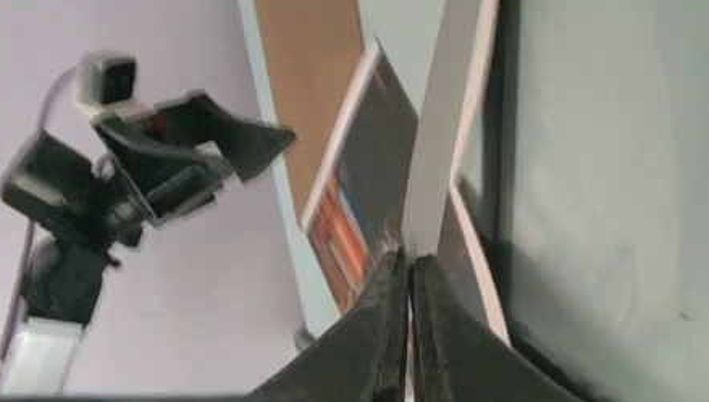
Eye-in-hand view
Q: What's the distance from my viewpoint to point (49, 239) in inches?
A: Approx. 26.0 inches
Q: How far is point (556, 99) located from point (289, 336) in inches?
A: Approx. 33.2 inches
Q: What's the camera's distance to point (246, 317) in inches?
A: Approx. 45.3 inches
